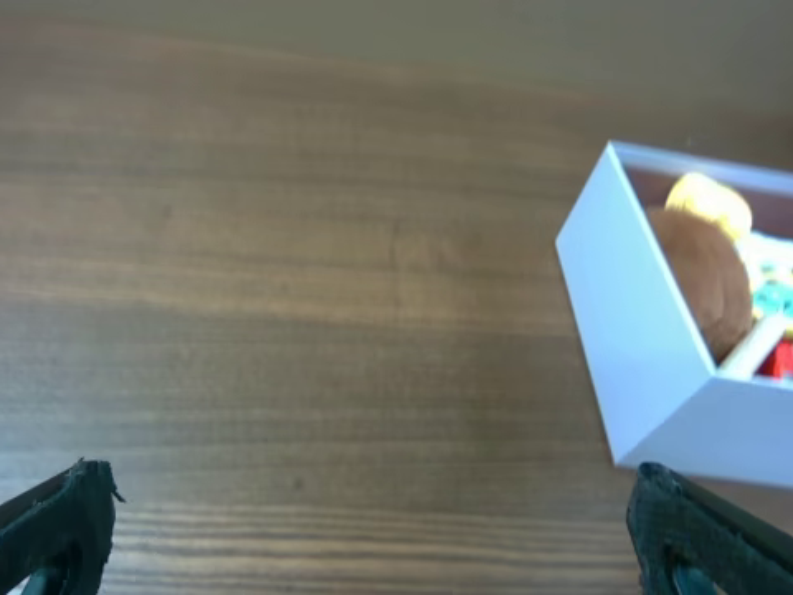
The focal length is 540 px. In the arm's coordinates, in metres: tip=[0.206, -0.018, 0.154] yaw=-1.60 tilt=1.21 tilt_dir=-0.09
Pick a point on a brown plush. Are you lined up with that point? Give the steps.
Brown plush: pixel (694, 242)
Going straight down, the gripper lands: below the image
Gap right in the image ≈ 0.199 m
Gap up in the image ≈ 0.192 m
Image right, in the arm's axes = (cos(yaw), sin(yaw)) = (cos(-1.60), sin(-1.60)) = (-0.029, -1.000)
Image up, in the arm's axes = (-sin(yaw), cos(yaw)) = (1.000, -0.029)
Move = gap right * image right + gap up * image up = 0.199 * (-0.029, -1.000) + 0.192 * (1.000, -0.029) = (0.186, -0.205) m
Target = tip + move = (0.206, -0.018) + (0.186, -0.205) = (0.392, -0.223) m
Length of the move = sqrt(0.186^2 + (-0.205)^2) = 0.277 m
Lined up (within 0.02 m)? 0.277 >= 0.02, so no
